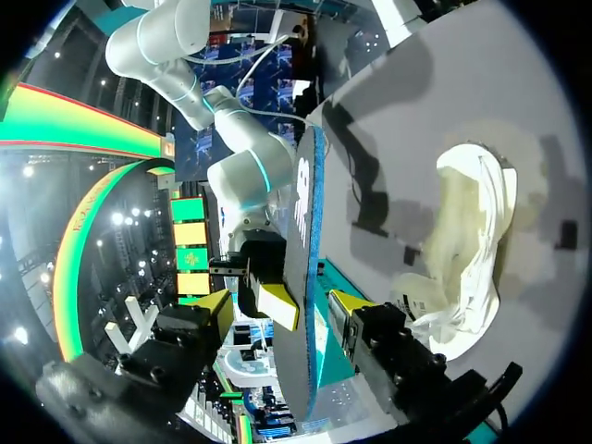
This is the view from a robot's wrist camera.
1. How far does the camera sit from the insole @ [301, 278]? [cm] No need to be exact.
about 11cm
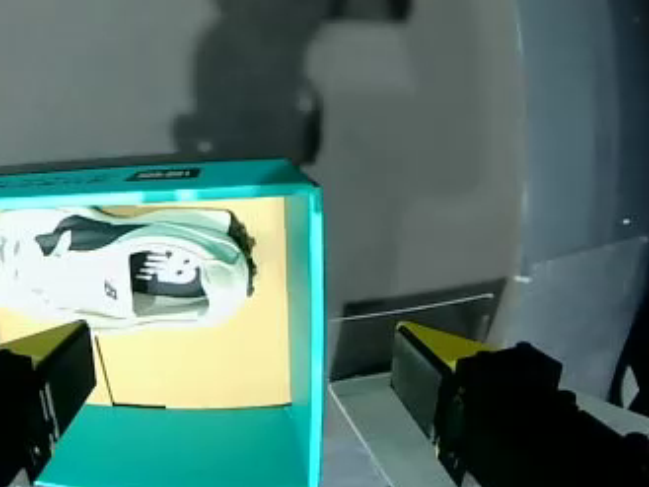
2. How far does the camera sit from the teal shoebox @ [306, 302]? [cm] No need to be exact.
about 32cm
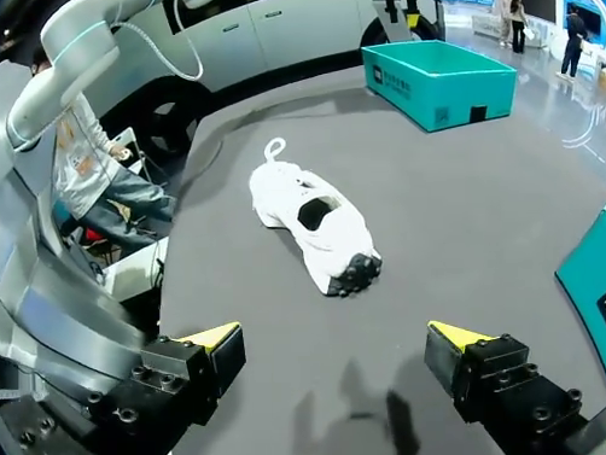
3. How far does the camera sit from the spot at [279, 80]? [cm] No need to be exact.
about 233cm
